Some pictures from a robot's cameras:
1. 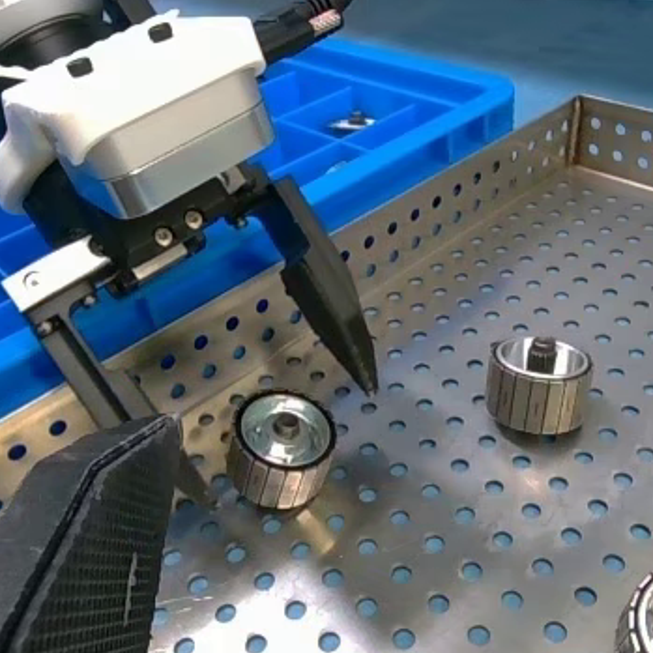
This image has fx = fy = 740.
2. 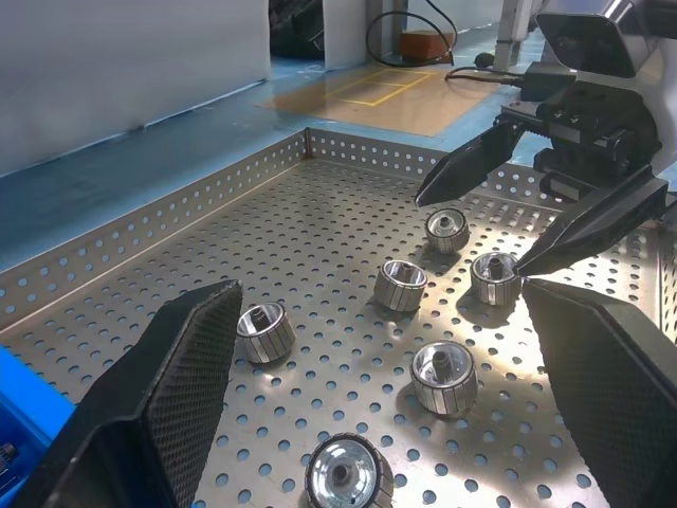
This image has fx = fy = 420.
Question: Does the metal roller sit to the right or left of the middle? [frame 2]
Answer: right

